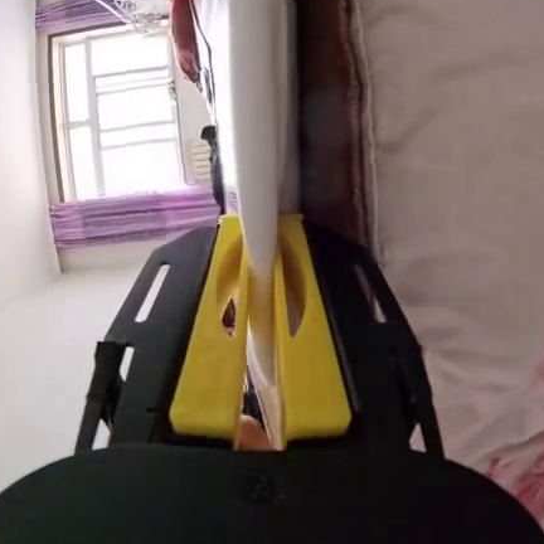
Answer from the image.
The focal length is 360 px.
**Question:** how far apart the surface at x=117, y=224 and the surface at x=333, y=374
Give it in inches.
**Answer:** 189.8 inches.

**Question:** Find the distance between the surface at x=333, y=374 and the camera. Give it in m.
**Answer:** 0.077 metres.

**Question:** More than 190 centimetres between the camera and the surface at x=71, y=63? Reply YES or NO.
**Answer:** YES.

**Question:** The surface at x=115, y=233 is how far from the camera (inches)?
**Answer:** 174.2 inches.

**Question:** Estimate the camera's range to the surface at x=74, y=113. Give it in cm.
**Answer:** 405.3 centimetres.

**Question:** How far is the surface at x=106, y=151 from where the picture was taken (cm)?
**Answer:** 433.7 centimetres.

